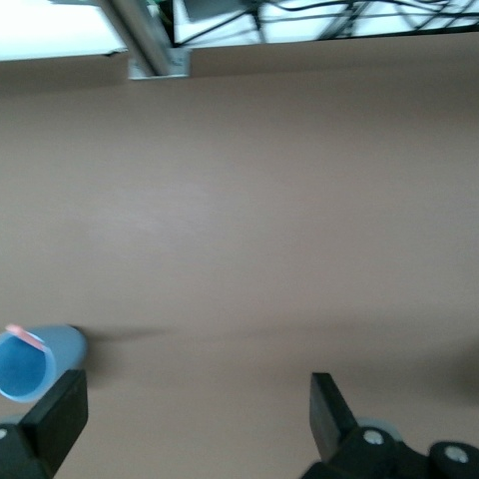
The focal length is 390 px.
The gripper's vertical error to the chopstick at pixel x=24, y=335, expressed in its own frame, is 7.9 cm down.
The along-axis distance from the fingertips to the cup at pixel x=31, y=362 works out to 30.9 cm.
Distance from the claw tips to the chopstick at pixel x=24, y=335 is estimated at 35.3 cm.
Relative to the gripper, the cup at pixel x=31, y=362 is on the left.
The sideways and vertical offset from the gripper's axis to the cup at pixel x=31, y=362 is 23.5 cm left and 13.0 cm down.
